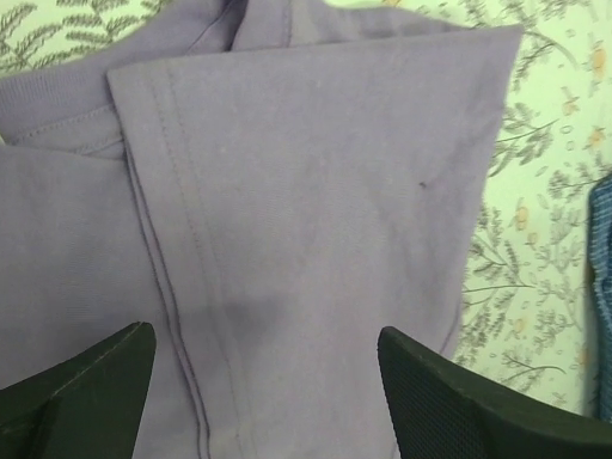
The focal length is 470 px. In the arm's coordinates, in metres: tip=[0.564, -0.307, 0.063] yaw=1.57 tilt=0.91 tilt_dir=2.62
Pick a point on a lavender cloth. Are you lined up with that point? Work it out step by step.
Lavender cloth: at (250, 200)
Going straight down, the gripper lands at: (211, 315)
Offset right in the image ≈ 0.016 m
Offset up in the image ≈ 0.044 m
Image right, in the arm's axes = (cos(yaw), sin(yaw)) = (cos(1.57), sin(1.57)) = (0.001, 1.000)
Image up, in the arm's axes = (-sin(yaw), cos(yaw)) = (-1.000, 0.001)
Move = offset right · image right + offset up · image up = 0.016 · (0.001, 1.000) + 0.044 · (-1.000, 0.001) = (-0.044, 0.016) m
Target = tip + move = (0.564, -0.307) + (-0.044, 0.016) = (0.520, -0.291) m
Distance to move = √((-0.044)² + 0.016²) = 0.047 m
Lined up (within 0.02 m)? 0.047 ≥ 0.02, so no
